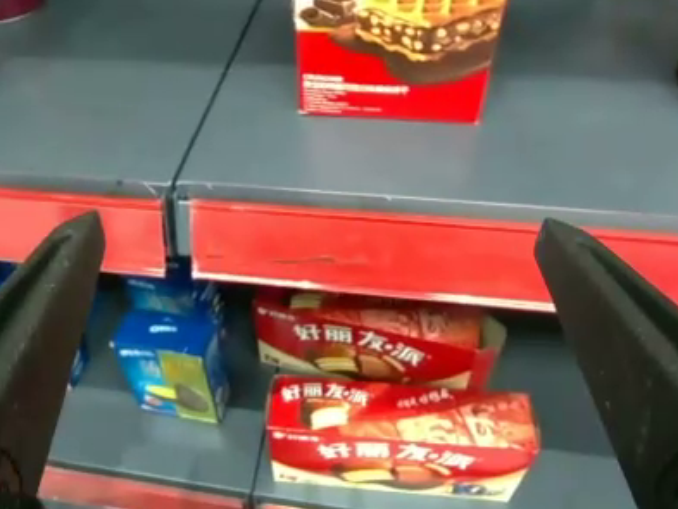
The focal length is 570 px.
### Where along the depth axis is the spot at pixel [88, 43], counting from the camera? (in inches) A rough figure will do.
15 in

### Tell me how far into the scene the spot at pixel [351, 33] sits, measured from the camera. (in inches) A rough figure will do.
11 in

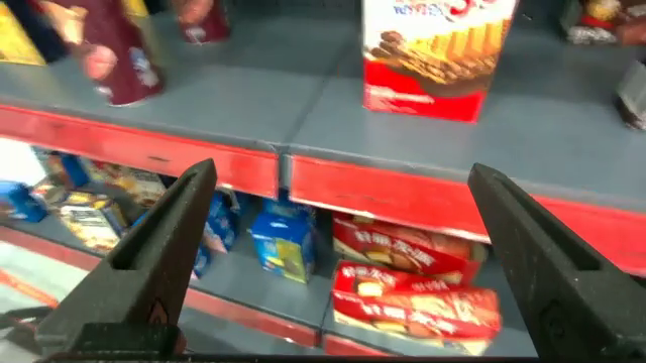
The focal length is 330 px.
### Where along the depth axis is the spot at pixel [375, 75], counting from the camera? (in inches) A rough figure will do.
11 in

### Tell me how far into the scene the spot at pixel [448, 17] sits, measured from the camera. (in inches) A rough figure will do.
10 in

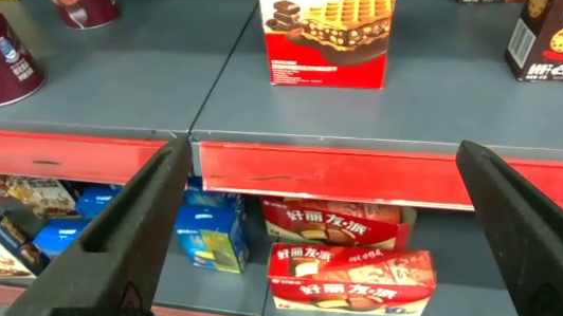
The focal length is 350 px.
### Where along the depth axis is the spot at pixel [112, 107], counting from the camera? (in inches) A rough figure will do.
12 in

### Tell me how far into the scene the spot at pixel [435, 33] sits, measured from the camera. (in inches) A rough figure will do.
14 in

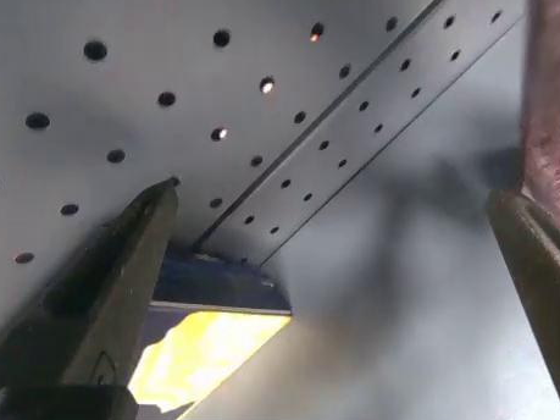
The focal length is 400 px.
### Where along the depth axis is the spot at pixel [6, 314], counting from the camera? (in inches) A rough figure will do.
6 in

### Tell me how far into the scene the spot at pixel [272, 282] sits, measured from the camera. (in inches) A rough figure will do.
8 in

